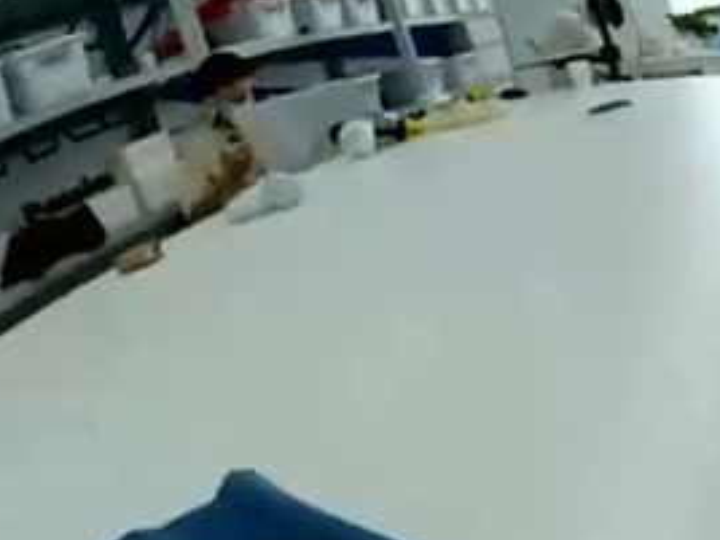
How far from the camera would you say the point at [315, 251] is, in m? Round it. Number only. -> 0.6
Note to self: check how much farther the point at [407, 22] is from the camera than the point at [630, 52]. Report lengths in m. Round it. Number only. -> 0.5
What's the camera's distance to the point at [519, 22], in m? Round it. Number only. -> 5.0
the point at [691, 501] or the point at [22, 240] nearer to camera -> point at [691, 501]
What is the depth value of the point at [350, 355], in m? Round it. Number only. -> 0.3
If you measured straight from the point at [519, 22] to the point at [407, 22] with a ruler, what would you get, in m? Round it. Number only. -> 2.2
